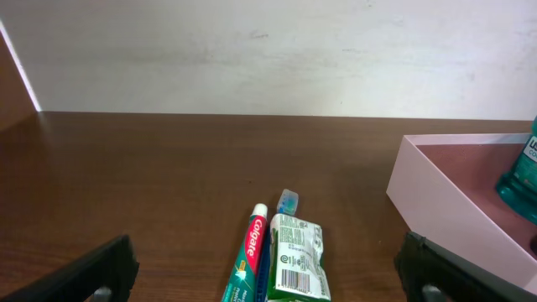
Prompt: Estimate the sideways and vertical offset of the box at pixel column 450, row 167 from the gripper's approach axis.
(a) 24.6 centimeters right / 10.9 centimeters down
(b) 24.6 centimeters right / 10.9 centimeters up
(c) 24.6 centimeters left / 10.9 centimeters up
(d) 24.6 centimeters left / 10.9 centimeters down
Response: a

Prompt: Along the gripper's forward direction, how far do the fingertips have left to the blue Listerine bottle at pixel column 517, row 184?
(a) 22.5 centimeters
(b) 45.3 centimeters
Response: a

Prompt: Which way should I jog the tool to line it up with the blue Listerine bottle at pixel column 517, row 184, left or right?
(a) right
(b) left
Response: a

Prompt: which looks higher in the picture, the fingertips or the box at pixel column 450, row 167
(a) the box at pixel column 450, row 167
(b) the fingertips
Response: a

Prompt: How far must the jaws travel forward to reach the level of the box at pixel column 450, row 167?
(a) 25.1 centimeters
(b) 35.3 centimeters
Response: a

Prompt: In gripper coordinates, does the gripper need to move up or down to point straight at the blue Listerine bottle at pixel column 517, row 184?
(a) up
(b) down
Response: b

